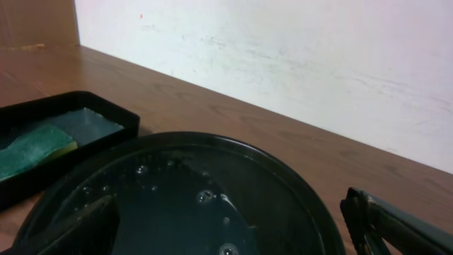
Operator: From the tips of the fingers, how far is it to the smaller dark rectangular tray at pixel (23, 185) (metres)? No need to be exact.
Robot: 0.29
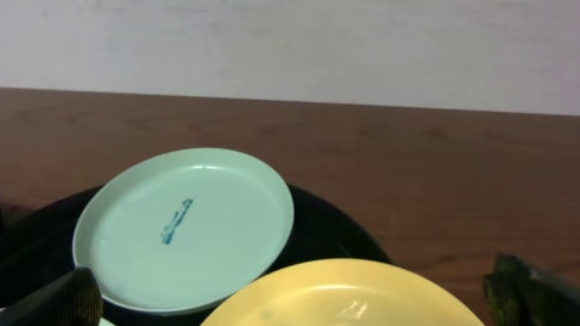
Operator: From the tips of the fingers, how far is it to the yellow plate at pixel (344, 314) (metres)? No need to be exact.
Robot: 0.20
